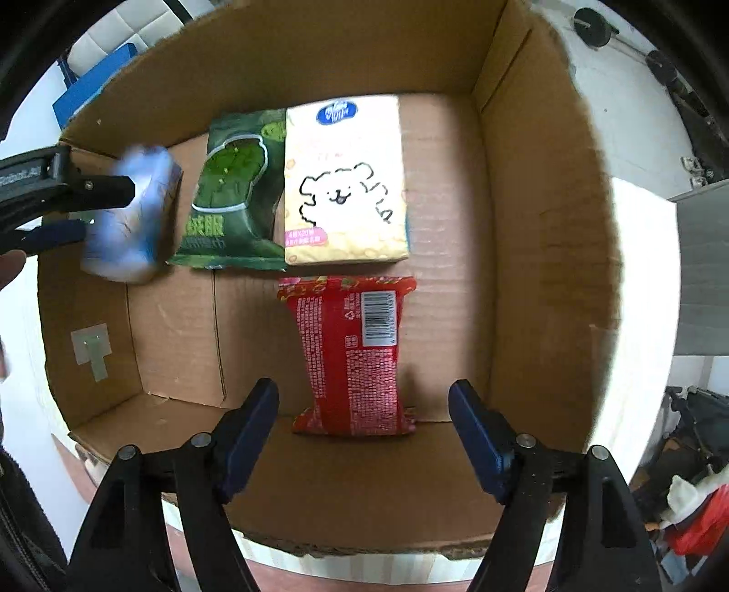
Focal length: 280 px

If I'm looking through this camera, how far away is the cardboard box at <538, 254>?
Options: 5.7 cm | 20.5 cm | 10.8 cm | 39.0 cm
10.8 cm
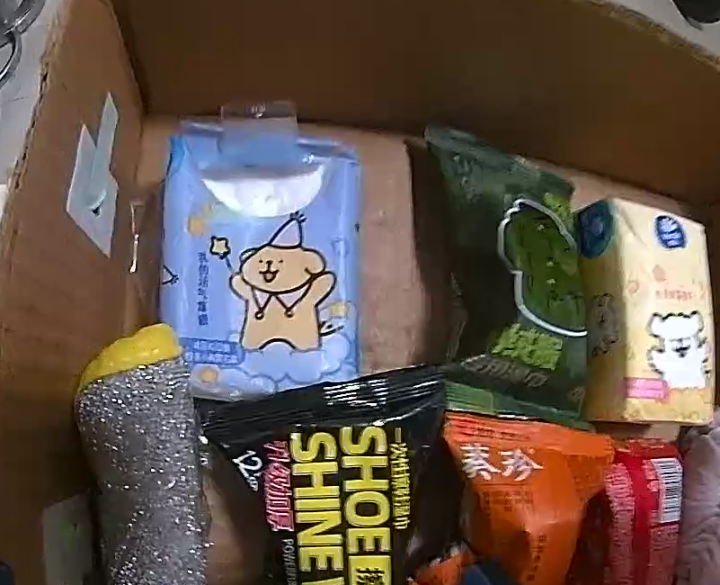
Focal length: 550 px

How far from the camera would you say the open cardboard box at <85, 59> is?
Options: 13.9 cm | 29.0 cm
13.9 cm
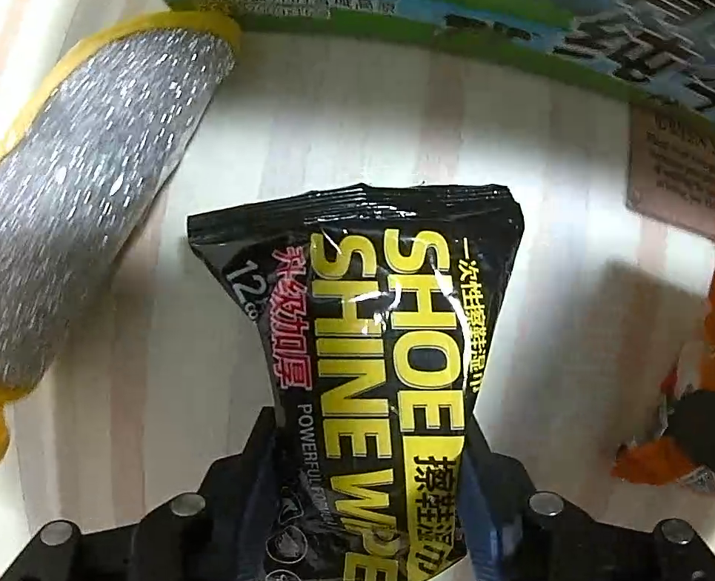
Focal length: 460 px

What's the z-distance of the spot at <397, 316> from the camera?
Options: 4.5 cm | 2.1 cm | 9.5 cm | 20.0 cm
9.5 cm
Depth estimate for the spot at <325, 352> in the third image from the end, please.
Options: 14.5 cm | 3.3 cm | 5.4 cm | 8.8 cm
14.5 cm
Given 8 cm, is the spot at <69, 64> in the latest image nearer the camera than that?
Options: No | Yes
No
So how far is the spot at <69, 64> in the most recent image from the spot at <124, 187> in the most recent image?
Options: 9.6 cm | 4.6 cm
4.6 cm
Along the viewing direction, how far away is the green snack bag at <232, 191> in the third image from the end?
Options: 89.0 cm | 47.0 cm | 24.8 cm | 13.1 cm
13.1 cm
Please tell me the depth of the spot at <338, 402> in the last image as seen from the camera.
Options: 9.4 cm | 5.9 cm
9.4 cm
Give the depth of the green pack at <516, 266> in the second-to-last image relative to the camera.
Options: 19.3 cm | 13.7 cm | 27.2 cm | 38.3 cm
19.3 cm
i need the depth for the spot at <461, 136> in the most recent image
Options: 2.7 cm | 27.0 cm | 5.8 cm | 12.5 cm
12.5 cm
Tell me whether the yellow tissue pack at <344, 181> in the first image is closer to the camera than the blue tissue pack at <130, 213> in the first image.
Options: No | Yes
Yes
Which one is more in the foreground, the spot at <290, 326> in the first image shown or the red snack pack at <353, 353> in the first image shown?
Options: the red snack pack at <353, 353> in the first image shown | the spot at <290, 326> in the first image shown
the red snack pack at <353, 353> in the first image shown
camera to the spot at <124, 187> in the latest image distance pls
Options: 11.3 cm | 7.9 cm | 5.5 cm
11.3 cm
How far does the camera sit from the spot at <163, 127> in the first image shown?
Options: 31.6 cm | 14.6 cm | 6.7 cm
14.6 cm
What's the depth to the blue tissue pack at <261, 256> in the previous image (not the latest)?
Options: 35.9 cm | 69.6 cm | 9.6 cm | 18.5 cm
18.5 cm
